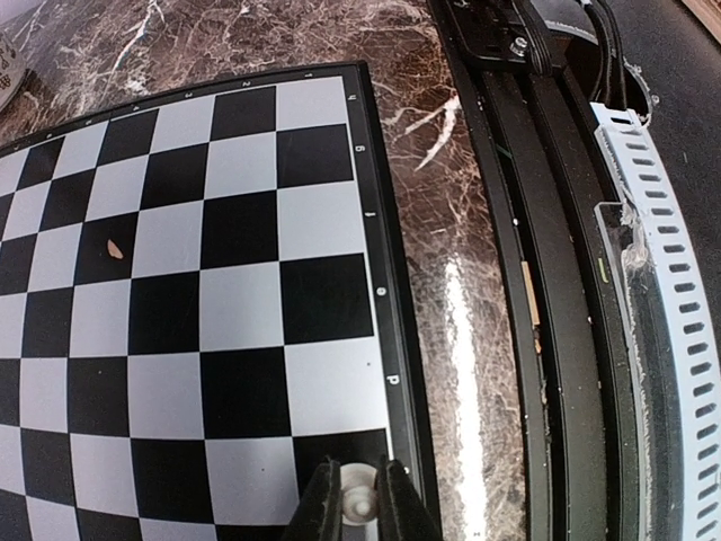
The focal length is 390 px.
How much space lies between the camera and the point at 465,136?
0.182 m

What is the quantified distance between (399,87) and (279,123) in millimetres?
73

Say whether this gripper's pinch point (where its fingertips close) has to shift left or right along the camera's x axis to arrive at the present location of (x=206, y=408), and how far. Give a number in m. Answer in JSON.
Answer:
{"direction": "left", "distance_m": 0.053}

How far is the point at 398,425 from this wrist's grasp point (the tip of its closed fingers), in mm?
33

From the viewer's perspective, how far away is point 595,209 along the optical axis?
6.51 inches

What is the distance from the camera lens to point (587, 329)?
14.7 centimetres

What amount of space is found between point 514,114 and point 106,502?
265 mm

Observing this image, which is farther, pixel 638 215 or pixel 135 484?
pixel 638 215

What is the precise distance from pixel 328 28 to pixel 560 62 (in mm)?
148

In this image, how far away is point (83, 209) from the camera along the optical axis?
0.153 meters

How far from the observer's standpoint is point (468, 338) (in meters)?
0.148

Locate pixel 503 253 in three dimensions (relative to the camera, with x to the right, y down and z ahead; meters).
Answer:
(0.066, -0.008, 0.160)

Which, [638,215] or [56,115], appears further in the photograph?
[56,115]

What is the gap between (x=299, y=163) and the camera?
0.157 meters

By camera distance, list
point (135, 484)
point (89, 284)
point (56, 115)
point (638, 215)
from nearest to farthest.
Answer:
point (135, 484)
point (89, 284)
point (638, 215)
point (56, 115)

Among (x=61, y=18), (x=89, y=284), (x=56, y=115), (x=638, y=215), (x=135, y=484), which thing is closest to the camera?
(x=135, y=484)

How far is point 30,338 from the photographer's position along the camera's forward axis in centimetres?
13.2

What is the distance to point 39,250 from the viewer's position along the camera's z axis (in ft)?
0.479

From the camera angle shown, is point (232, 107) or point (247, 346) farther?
point (232, 107)

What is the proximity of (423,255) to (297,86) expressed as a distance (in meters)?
0.102

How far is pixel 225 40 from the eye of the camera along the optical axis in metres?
0.214

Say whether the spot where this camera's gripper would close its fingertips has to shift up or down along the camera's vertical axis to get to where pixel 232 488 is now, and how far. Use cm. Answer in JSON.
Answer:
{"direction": "down", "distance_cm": 2.0}

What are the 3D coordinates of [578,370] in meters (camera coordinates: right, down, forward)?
(0.097, 0.042, 0.142)

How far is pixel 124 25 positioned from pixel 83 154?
0.524ft

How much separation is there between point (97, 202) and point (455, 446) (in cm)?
18.9

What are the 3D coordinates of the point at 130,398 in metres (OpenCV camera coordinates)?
(-0.083, 0.048, 0.124)

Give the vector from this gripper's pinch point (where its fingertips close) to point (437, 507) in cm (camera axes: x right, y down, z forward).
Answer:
(2.7, 2.6, 2.0)
